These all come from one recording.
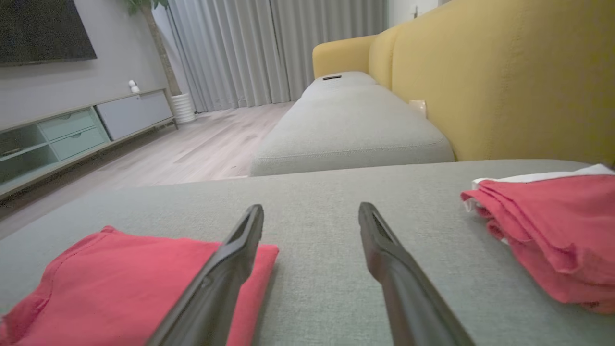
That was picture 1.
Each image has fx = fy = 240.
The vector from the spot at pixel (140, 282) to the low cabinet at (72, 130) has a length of 236.6 centimetres.
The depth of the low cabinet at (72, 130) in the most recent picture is 174.4 centimetres.
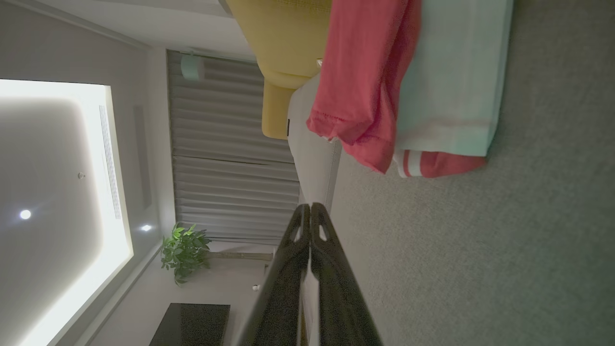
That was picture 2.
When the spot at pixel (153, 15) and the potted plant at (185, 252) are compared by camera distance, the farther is the potted plant at (185, 252).
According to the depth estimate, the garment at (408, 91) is 15.2 centimetres from the camera.
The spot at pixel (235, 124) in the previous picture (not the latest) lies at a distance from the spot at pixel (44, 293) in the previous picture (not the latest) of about 273.4 centimetres.
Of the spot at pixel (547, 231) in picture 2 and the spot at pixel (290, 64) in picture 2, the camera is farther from the spot at pixel (290, 64) in picture 2.
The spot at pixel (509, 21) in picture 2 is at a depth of 11.7 centimetres.
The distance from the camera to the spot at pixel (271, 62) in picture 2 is 117.8 centimetres.
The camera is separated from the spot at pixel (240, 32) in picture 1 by 329.0 centimetres.
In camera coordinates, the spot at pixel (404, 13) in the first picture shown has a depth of 217.4 centimetres.
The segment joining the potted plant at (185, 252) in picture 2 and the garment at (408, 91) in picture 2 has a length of 378.0 centimetres.
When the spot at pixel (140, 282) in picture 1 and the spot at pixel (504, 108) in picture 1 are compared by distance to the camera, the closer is the spot at pixel (140, 282) in picture 1.
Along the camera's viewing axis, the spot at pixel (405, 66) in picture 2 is 14.0 centimetres out.
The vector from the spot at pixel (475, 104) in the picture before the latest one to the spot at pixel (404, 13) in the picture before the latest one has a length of 228.4 centimetres.
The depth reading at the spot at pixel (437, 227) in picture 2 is 16.3 centimetres.
